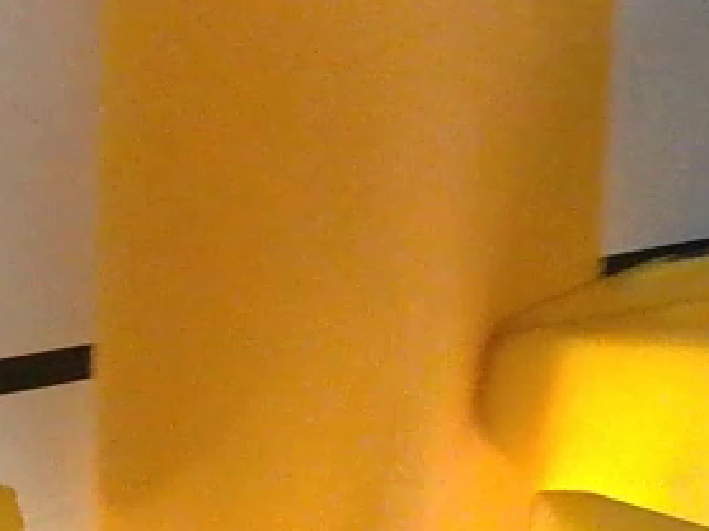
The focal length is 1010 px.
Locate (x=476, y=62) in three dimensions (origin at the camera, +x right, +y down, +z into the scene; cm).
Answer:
(1.6, -2.8, 13.6)

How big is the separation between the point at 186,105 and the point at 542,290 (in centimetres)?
6.5

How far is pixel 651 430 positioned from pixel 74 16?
0.080 m

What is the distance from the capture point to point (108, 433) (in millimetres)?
114

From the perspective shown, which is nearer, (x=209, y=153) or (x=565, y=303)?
(x=209, y=153)

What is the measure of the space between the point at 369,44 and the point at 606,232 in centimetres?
5.4

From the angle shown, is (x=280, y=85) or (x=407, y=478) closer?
(x=280, y=85)

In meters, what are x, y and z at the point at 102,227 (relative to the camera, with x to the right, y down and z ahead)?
(-0.028, -0.004, 0.109)

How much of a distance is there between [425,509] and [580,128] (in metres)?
0.059

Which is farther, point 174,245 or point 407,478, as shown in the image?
point 407,478

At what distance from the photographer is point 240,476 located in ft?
0.410

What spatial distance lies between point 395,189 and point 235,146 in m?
0.024

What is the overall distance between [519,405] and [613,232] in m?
0.036

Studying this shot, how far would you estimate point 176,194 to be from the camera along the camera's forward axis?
113 mm

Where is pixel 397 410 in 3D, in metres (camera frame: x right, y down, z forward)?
(0.005, 0.019, 0.138)

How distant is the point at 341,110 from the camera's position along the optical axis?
124 mm

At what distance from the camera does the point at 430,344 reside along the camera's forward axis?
0.455 feet

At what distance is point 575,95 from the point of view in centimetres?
14.9

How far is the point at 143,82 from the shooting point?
0.355ft

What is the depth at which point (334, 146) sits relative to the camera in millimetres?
124

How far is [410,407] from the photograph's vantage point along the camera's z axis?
0.455 feet
